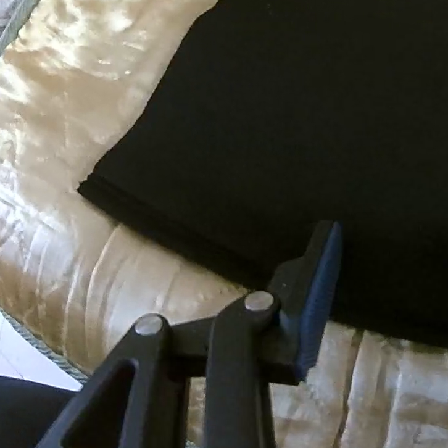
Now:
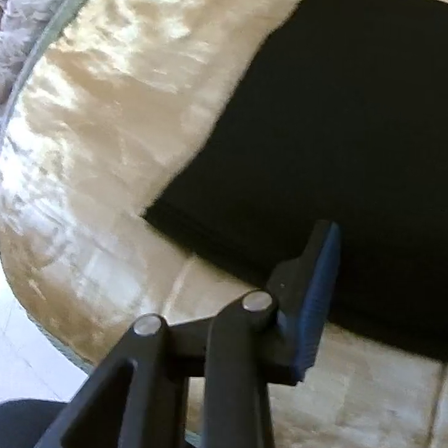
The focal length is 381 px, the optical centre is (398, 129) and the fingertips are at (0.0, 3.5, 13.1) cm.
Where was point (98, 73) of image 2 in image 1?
[49, 68]
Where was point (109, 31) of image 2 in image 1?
[59, 29]
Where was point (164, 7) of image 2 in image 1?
[109, 3]
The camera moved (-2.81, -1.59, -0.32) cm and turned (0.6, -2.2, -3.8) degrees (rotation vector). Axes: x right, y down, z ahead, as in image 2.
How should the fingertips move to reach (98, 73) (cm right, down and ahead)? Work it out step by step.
In image 1: (49, 68)
Lens distortion: too large to triangulate
Estimated depth ~ 15.6 cm
Right of the camera ~ -16.1 cm
Down from the camera ~ -3.0 cm
From the fingertips = (right, down, depth) - fingertips = (-16.1, -3.0, 15.6) - (0.0, 3.5, 13.1) = (-16.1, -6.5, 2.5) cm
Would the fingertips close on that exact spot? no
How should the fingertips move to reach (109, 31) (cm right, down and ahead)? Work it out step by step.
In image 1: (59, 29)
Lens distortion: too large to triangulate
Estimated depth ~ 16.4 cm
Right of the camera ~ -16.3 cm
Down from the camera ~ -5.5 cm
From the fingertips = (right, down, depth) - fingertips = (-16.3, -5.5, 16.4) - (0.0, 3.5, 13.1) = (-16.3, -9.0, 3.3) cm
Would the fingertips close on that exact spot? no
